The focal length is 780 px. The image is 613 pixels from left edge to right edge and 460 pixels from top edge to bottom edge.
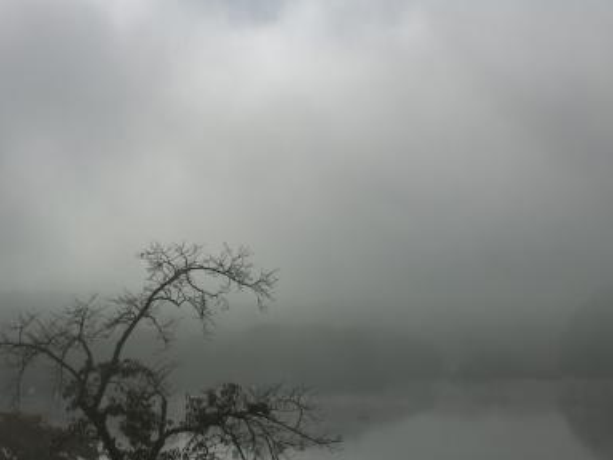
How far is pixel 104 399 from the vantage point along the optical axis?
1230 centimetres

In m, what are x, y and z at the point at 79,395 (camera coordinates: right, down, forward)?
(-3.02, 2.21, 10.45)

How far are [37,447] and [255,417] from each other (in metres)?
23.6

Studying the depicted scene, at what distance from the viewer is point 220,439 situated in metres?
10.7

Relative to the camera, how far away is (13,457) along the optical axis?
1205 inches

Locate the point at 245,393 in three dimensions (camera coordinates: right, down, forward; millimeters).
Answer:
(-837, 2270, 10713)

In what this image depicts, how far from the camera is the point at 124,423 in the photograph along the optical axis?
1125 centimetres

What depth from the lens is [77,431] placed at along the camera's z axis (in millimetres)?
10887

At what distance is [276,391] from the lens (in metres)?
10.4

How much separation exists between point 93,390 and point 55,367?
0.71 meters

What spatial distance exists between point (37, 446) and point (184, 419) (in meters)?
22.9

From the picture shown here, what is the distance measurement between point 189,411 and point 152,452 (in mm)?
753

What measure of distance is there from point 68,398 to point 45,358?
2.85 feet

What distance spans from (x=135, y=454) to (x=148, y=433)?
0.34 m

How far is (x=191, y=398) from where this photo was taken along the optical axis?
10.5 m

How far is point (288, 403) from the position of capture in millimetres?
10318

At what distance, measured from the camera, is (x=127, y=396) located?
36.2 feet

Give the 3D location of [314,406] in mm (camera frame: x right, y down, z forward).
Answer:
(108, 2322, 10108)
